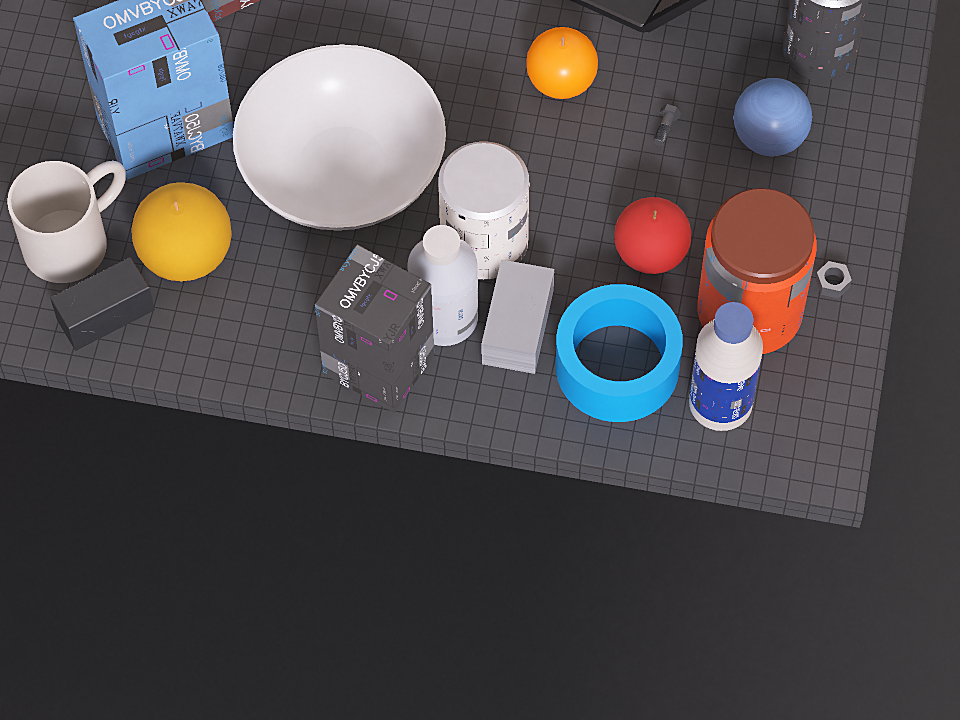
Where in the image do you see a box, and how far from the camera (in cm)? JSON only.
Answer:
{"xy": [102, 303], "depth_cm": 233.1}

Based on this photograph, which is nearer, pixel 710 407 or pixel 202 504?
pixel 710 407

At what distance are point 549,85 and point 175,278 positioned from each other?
363 millimetres

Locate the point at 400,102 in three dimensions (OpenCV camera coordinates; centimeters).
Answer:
(-6.8, -22.2, 244.0)

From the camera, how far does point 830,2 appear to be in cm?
236.5

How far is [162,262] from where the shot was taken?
2336mm

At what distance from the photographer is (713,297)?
2.29 metres

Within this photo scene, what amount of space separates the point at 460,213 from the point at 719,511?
107.9 centimetres

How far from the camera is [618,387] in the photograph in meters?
2.29

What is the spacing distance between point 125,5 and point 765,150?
551 mm

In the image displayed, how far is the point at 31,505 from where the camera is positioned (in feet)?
10.82

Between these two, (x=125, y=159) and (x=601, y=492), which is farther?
(x=601, y=492)

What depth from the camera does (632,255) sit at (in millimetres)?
2350

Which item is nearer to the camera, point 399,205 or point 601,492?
point 399,205

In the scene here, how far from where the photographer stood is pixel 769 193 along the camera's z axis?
2264 mm

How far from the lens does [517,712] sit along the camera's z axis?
318.0 cm

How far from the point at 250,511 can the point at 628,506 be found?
439mm

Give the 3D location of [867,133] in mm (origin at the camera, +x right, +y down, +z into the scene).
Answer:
(335, -196, 2448)
